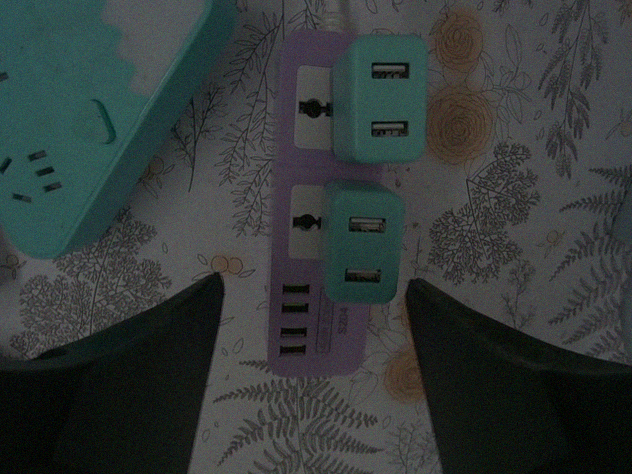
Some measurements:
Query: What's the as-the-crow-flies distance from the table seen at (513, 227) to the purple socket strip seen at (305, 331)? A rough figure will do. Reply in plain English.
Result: About 5 inches apart.
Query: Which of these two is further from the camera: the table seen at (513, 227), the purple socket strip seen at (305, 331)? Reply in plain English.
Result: The table is more distant.
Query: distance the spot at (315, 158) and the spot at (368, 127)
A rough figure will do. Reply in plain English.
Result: 2 inches or so.
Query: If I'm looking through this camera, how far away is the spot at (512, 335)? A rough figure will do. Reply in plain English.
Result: Somewhere near 4 inches.
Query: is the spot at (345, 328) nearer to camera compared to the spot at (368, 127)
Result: No.
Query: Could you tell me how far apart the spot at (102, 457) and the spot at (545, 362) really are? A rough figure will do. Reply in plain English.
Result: Somewhere around 3 inches.
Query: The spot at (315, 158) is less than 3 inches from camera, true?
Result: No.
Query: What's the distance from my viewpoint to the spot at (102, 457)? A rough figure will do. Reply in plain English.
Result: Depth: 3 inches.
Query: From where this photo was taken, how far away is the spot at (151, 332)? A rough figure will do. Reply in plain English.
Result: About 4 inches.
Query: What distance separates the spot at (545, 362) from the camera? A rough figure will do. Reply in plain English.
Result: It's 3 inches away.
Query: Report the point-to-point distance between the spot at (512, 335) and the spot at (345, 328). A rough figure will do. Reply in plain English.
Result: Close to 4 inches.
